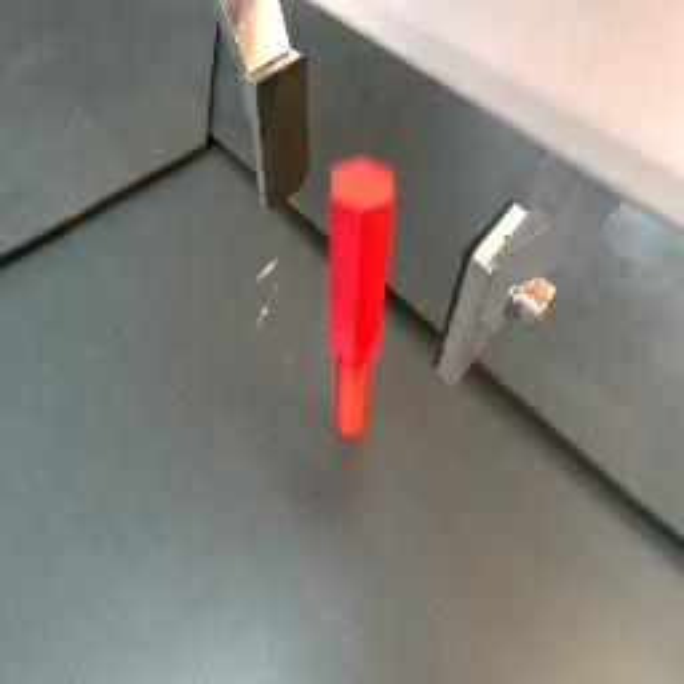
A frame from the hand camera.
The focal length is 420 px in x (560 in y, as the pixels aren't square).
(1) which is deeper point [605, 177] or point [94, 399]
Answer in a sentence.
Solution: Of point [605, 177] and point [94, 399], the more remote from the camera is point [94, 399].
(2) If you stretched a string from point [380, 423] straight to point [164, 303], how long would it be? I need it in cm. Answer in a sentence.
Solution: The estimated distance from point [164, 303] to point [380, 423] is 13.8 centimetres.
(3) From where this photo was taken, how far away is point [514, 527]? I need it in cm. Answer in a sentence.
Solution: Point [514, 527] has a depth from the camera of 18.0 centimetres.
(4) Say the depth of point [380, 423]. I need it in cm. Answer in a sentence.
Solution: Looking through the camera, point [380, 423] is about 20.6 centimetres away.
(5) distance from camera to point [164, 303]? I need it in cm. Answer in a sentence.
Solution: The camera sees point [164, 303] at a depth of 24.7 centimetres.
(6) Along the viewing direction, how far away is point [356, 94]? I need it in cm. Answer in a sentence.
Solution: The depth of point [356, 94] is 26.4 centimetres.
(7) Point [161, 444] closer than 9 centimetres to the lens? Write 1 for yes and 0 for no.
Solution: 0
